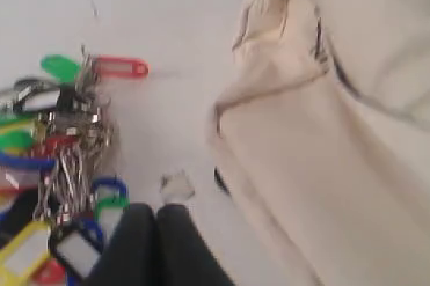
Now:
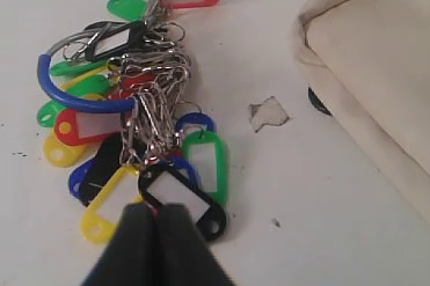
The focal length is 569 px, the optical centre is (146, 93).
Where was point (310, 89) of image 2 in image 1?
[216, 169]
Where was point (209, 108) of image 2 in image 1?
[124, 175]
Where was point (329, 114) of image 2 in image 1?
[229, 194]
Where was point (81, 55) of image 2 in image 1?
[9, 108]
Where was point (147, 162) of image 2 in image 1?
[60, 220]
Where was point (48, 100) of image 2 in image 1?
out of view
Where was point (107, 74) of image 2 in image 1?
[32, 131]
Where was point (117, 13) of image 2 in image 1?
[50, 71]
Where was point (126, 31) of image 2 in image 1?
[57, 92]
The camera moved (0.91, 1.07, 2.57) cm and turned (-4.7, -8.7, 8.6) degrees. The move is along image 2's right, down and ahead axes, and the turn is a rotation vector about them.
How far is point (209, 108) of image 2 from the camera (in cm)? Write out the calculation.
In image 1: (124, 175)
Lens distortion: small
Without the rotation = (124, 175) rotated by (4.7, 8.7, -8.6) degrees = (219, 124)
Parallax in y = 124 - 108 = 16 px
Pixels from centre = 124 - 93 = 31 px
Depth = (focal length · move down - pixels from centre · move ahead) / parallax = (569 · 1.07 - 31 · 2.57) / 16 = (608.83 - 79.67) / 16 = 529.16 / 16 = 33.1 cm
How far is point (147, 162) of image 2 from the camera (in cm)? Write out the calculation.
In image 1: (60, 220)
Lens distortion: small
Without the rotation = (60, 220) rotated by (4.7, 8.7, -8.6) degrees = (163, 176)
Parallax in x = 163 - 147 = 16 px
Pixels from centre = 163 - 146 = 17 px
Depth = (focal length · move right - pixels from centre · move ahead) / parallax = (569 · 0.91 - 17 · 2.57) / 16 = (517.79 - 43.69) / 16 = 474.1 / 16 = 29.6 cm
